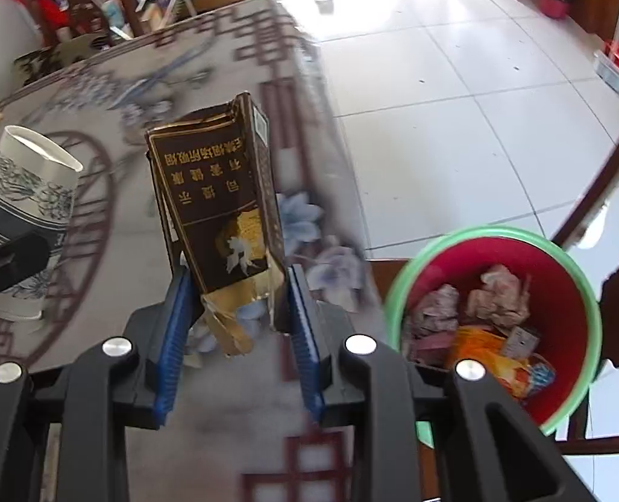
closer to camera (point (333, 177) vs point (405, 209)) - Point (333, 177)
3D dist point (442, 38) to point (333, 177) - 170.6 cm
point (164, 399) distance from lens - 7.4 cm
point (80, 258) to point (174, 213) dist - 30.4 cm
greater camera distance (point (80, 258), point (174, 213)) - Point (80, 258)
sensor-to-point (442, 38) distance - 157.9 cm
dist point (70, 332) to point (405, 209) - 104.8 cm
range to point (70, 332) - 30.7 cm
